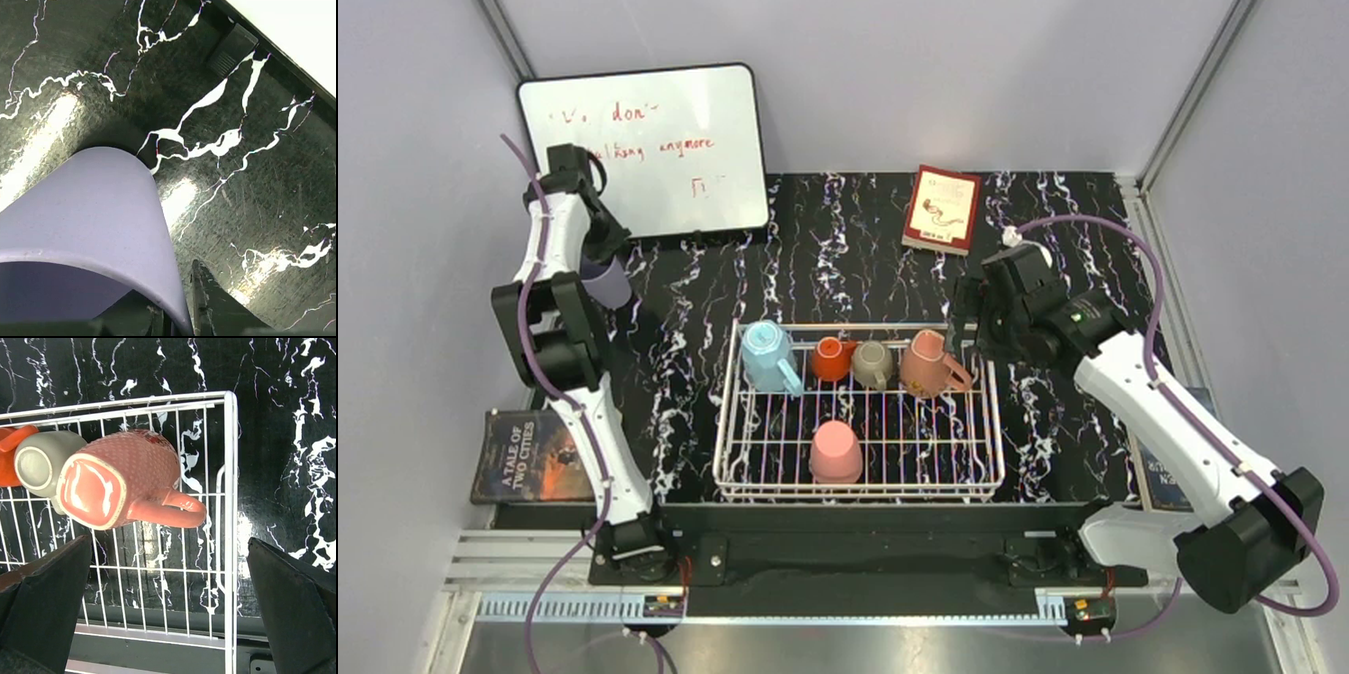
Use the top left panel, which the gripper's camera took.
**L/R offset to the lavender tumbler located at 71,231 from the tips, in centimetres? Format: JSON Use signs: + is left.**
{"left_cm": 2.9}

